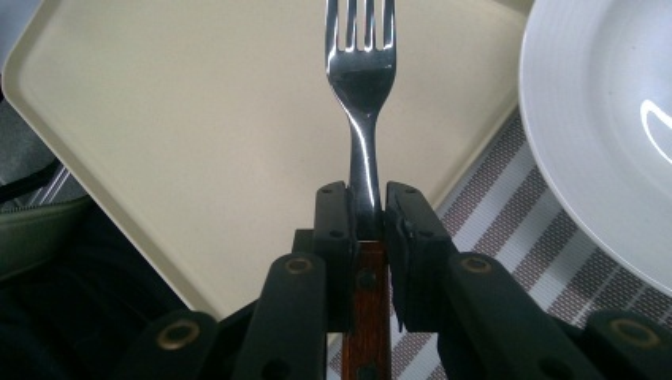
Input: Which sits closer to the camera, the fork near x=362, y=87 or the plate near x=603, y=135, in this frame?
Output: fork
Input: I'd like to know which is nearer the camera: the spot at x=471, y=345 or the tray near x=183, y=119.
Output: spot at x=471, y=345
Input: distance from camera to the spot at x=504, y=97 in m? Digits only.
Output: 0.190
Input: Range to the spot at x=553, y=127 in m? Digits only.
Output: 0.154
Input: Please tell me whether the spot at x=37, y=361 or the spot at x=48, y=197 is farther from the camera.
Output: spot at x=48, y=197
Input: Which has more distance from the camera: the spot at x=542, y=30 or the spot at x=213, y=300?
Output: spot at x=213, y=300
